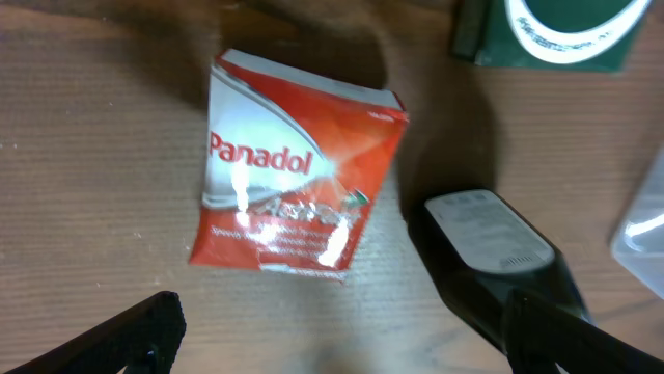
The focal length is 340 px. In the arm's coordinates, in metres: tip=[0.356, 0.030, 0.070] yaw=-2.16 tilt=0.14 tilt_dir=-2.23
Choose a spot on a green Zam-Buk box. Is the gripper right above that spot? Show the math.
Green Zam-Buk box: pixel (547, 34)
Going straight down, the gripper lands at: (316, 222)
Offset right in the image ~ 0.086 m
Offset up in the image ~ 0.069 m
Image right, in the arm's axes = (cos(yaw), sin(yaw)) = (cos(-2.16), sin(-2.16)) = (-0.556, -0.831)
Image up, in the arm's axes = (-sin(yaw), cos(yaw)) = (0.831, -0.556)
Move = offset right * image right + offset up * image up = 0.086 * (-0.556, -0.831) + 0.069 * (0.831, -0.556) = (0.010, -0.110) m
Target = tip + move = (0.356, 0.030) + (0.010, -0.110) = (0.366, -0.080) m
Distance to move = sqrt(0.010**2 + (-0.110)**2) = 0.110 m
Lined up (within 0.02 m)? 0.110 >= 0.02, so no
